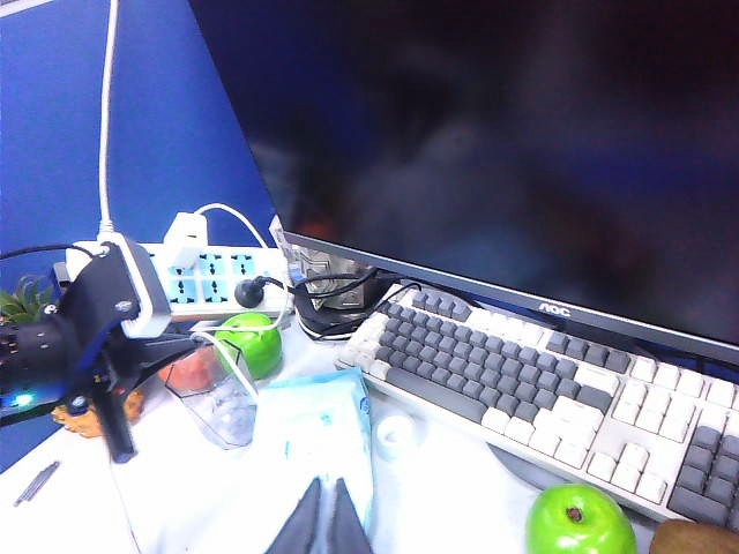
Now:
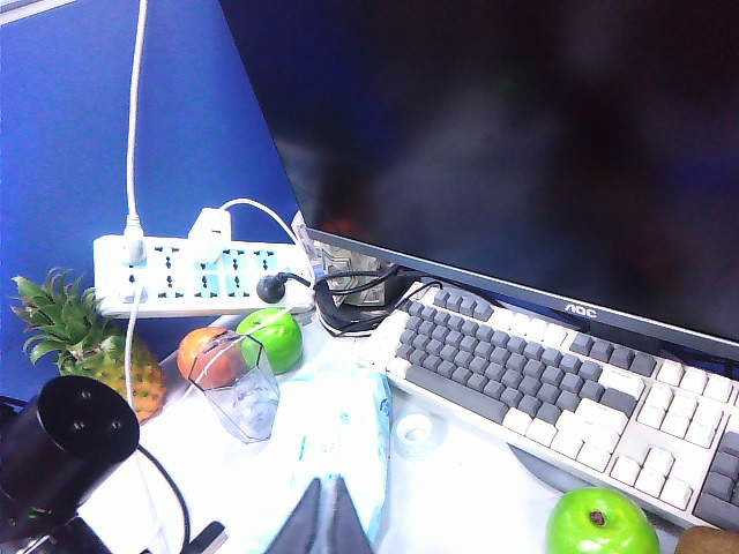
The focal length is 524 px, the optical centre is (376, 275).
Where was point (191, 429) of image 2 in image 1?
[168, 437]
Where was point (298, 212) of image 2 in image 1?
[275, 217]
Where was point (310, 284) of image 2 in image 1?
[288, 288]
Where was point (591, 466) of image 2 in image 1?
[568, 463]
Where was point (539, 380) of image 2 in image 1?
[517, 379]
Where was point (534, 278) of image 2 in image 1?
[510, 279]
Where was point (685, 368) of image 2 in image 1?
[658, 364]
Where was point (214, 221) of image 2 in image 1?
[189, 225]
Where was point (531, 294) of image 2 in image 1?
[508, 295]
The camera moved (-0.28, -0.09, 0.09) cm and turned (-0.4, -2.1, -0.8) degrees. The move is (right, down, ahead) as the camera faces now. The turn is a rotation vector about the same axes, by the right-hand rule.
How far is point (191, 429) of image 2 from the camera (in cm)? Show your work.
Same point in image 1: (168, 437)
Lens distortion: small
Corrected for the turn = (168, 437) rotated by (0.4, 2.1, 0.8) degrees = (188, 428)
Parallax in x = 188 - 191 = -3 px, too small to triangulate
Depth by eye ≈ 63.3 cm
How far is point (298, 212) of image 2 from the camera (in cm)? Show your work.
Same point in image 1: (275, 217)
Lens distortion: small
Corrected for the turn = (275, 217) rotated by (0.4, 2.1, 0.8) degrees = (296, 212)
Parallax in x = 296 - 298 = -2 px, too small to triangulate
Depth by eye ≈ 85.1 cm
